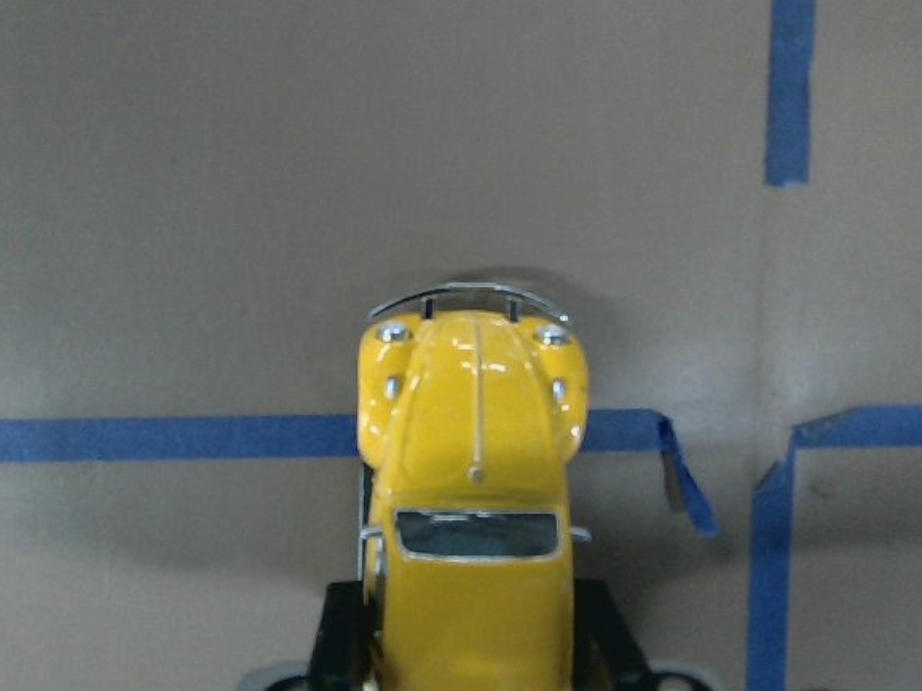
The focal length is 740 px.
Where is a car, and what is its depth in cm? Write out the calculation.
Location: (472, 495)
Edges: (367, 507), (569, 512)
Size in pixels = √((569 − 367)² + (512 − 507)²) = 202 px
Physical size ≈ 3.9 cm
Distance = focal length × physical size / size in pixels = 740 × 3.9 / 202 = 14.3 cm
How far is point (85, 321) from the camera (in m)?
0.171
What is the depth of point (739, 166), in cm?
17.1
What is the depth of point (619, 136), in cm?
17.0
